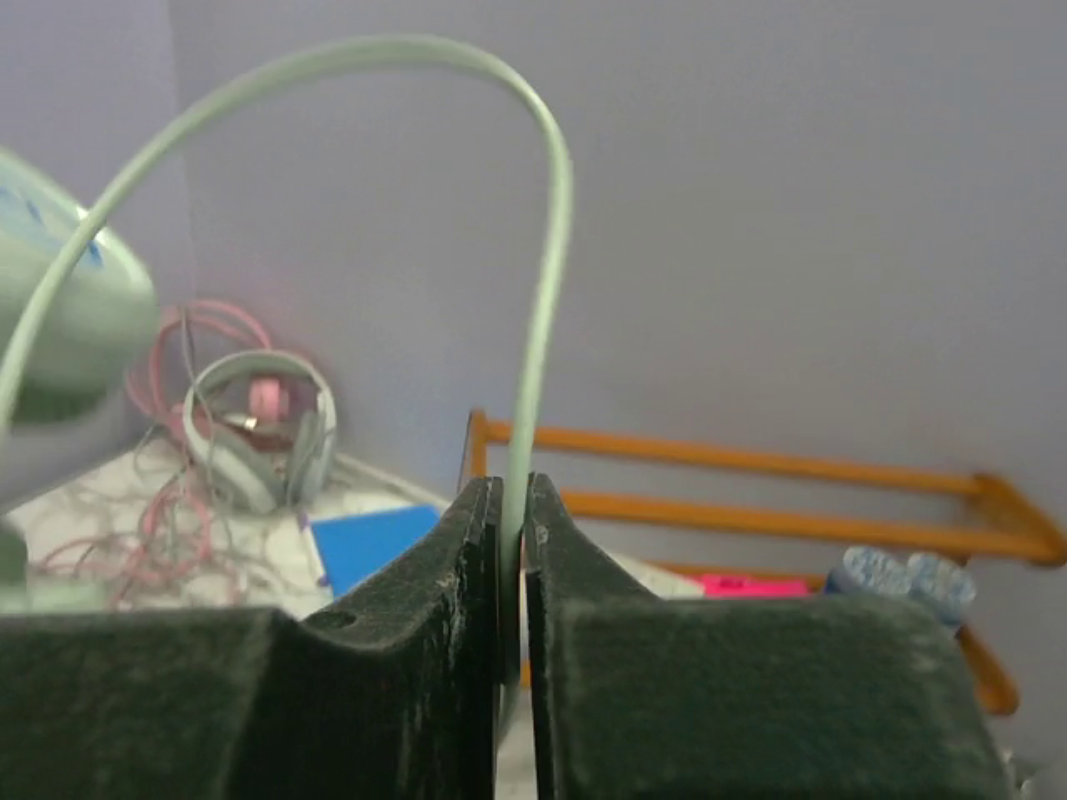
Edge to edge, the mint headphones spans 0.176 metres.
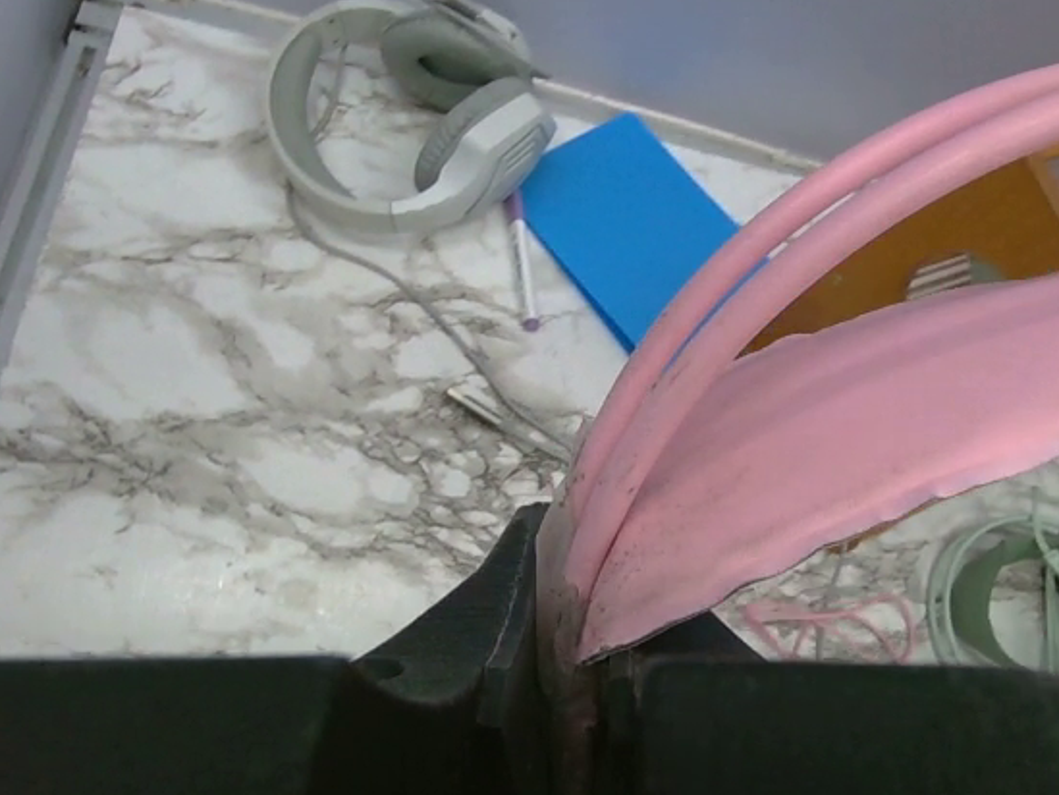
Edge to edge, the grey headset at x=454, y=56 spans 0.200 metres.
